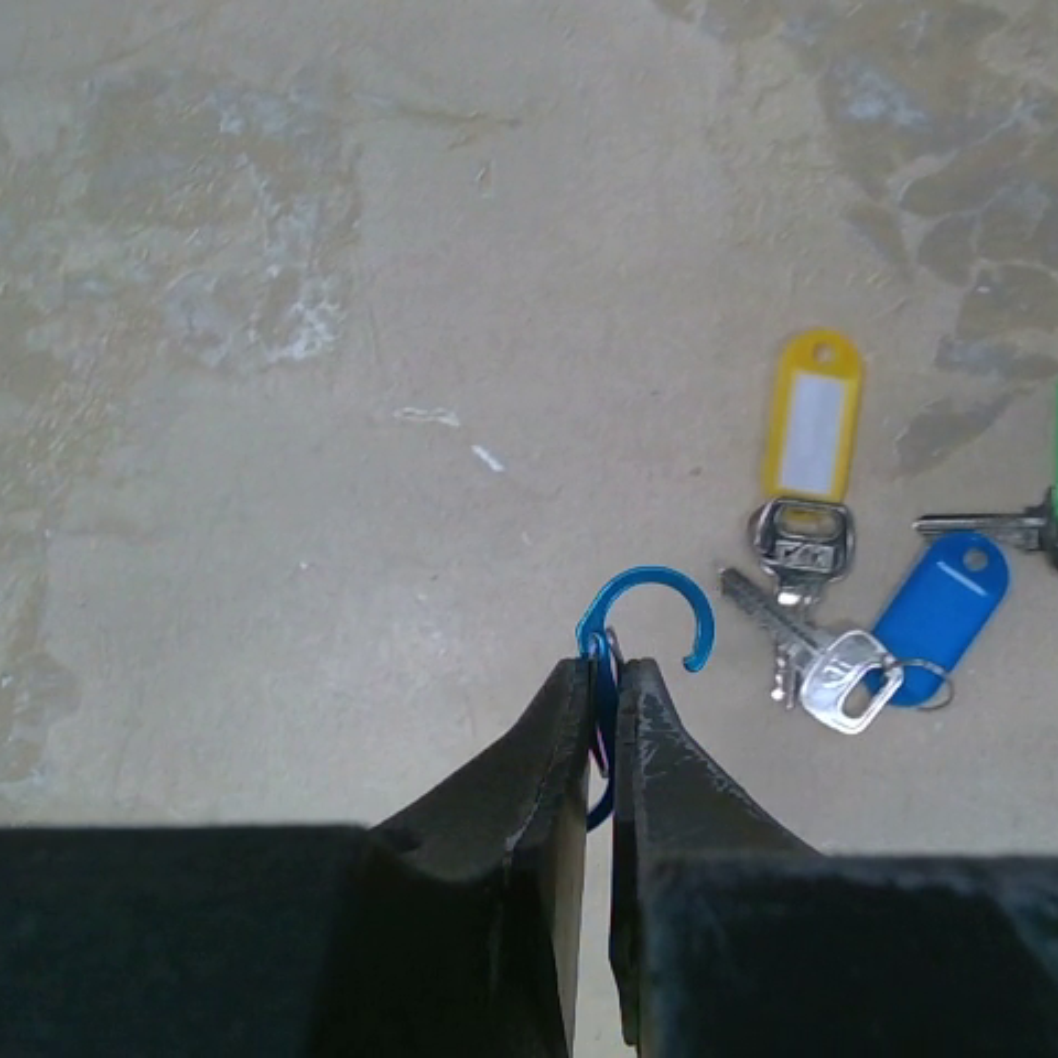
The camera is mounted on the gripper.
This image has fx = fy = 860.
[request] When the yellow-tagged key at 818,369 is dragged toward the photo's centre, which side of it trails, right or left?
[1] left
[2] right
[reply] [2]
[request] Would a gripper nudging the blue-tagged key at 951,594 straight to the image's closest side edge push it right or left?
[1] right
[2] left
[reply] [1]
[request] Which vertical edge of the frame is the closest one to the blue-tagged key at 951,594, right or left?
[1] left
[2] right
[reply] [2]
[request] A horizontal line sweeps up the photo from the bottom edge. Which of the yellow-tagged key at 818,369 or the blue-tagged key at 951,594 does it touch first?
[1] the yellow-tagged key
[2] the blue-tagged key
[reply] [2]
